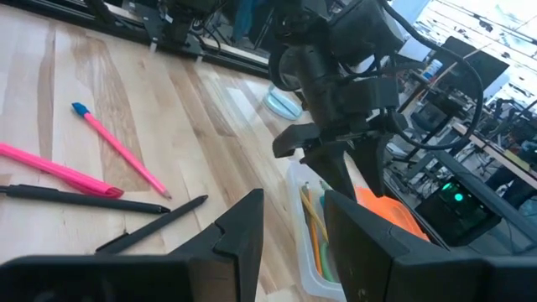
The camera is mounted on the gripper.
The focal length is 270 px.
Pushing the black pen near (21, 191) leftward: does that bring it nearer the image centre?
no
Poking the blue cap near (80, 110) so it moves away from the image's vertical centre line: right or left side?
right
